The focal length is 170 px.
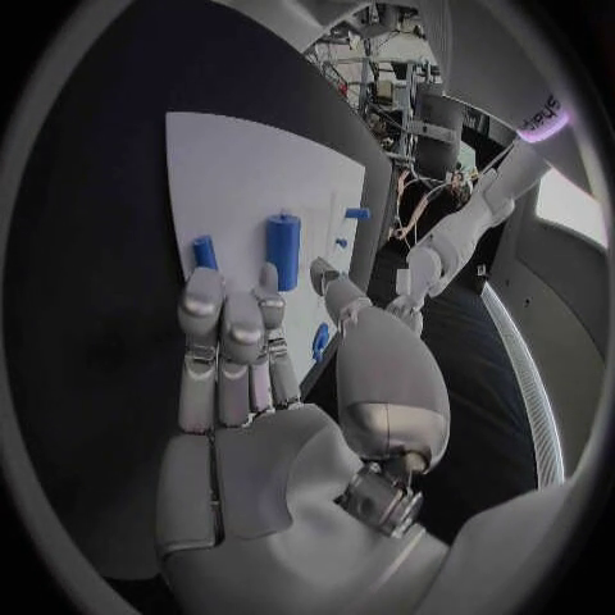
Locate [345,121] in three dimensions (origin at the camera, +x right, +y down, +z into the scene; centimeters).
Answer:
(6.7, -24.4, 21.6)

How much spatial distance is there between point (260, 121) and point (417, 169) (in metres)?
1.328

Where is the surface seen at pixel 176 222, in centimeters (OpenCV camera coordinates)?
(-8.7, -4.5, 9.2)

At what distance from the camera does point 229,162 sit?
110mm

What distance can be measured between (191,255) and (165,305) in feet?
0.122

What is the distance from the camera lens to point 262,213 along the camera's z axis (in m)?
0.154

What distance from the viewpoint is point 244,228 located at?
143mm

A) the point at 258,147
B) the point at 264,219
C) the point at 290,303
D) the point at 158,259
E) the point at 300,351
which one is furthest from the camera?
the point at 300,351

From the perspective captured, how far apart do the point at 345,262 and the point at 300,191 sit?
22.8 cm

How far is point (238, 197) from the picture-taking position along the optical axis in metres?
0.128

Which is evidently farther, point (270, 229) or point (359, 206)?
point (359, 206)

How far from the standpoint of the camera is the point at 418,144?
2.732ft

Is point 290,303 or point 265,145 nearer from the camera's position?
point 265,145

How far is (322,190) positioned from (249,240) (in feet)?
0.438

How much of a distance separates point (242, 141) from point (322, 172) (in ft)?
0.430

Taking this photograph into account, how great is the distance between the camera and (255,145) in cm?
12.2

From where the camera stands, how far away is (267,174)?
14.3cm

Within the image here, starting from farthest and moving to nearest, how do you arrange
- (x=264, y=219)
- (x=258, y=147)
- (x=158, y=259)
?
(x=264, y=219), (x=258, y=147), (x=158, y=259)

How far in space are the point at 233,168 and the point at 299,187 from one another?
0.089 m

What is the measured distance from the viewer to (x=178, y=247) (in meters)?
0.100

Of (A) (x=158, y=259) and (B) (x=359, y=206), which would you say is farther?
(B) (x=359, y=206)

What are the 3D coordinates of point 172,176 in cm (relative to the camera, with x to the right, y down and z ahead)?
(-8.5, -6.7, 7.9)

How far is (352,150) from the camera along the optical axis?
0.267 m
